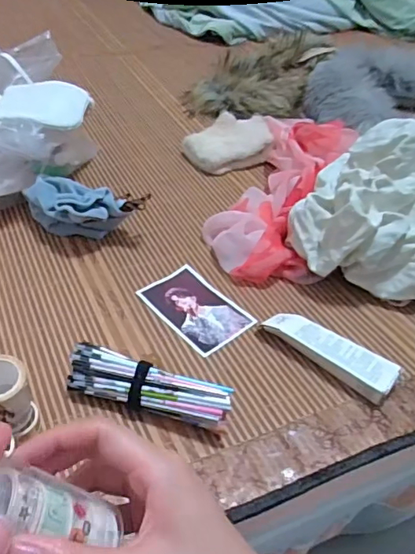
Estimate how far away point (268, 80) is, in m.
0.885
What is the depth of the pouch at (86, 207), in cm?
57.6
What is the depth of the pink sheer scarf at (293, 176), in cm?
64.6
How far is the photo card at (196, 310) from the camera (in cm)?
51.6
